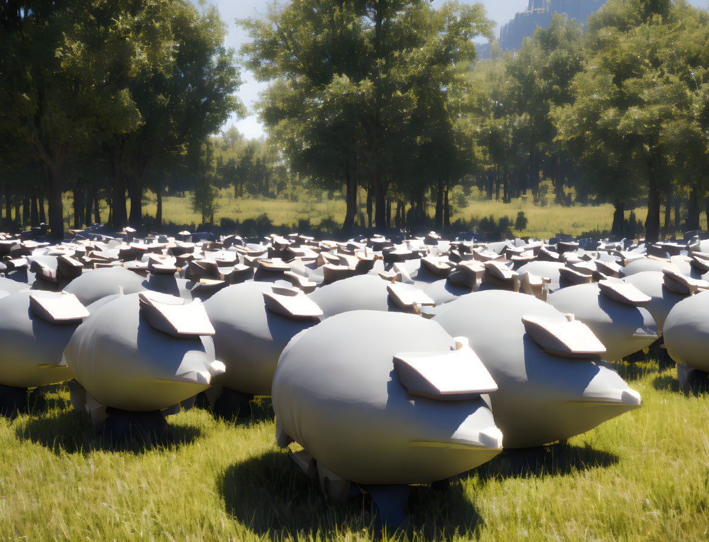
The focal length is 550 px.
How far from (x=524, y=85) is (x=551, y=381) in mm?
64759

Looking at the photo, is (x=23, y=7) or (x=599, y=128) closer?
(x=23, y=7)

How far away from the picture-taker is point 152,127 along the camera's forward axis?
1422 inches

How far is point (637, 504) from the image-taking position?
424cm

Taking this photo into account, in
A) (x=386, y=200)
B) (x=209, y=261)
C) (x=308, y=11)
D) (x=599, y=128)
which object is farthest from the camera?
(x=386, y=200)

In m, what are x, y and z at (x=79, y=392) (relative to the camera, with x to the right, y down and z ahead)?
(-3.18, 1.40, 6.38)

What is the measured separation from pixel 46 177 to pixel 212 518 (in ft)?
116

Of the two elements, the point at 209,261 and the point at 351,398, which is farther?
the point at 209,261

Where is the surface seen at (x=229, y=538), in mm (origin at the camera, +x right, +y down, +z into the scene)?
(-850, 1812, 3758)

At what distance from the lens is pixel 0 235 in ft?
67.7

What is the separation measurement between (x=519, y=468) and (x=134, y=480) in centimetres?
333

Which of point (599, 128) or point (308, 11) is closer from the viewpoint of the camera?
point (599, 128)

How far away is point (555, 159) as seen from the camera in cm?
7994

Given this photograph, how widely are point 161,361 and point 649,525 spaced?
4.20 meters

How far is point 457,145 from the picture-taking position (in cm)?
4112

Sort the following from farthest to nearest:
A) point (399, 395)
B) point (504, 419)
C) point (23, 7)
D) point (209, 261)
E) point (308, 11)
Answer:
point (308, 11), point (23, 7), point (209, 261), point (504, 419), point (399, 395)

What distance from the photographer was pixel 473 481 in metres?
4.62

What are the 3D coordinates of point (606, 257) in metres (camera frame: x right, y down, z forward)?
(6.48, -0.34, 14.21)

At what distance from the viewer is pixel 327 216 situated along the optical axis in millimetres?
58188

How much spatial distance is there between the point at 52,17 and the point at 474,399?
99.3ft

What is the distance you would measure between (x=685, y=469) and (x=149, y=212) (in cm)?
7376

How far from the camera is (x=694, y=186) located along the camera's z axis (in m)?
32.8

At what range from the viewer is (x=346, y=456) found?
3.75 m
